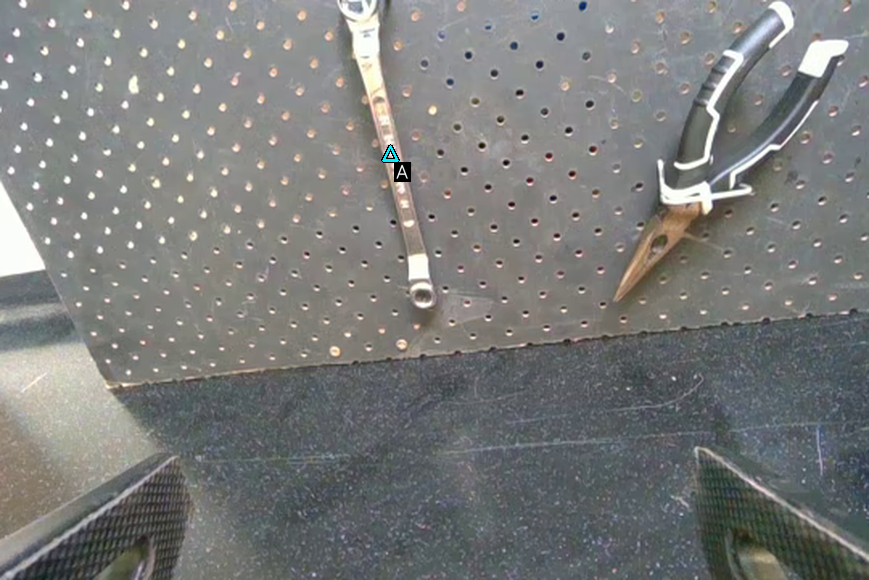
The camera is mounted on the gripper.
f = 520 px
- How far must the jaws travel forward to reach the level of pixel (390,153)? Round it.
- About 0.24 m along the axis.
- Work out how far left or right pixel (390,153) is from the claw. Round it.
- Best guess: 0.04 m to the left.
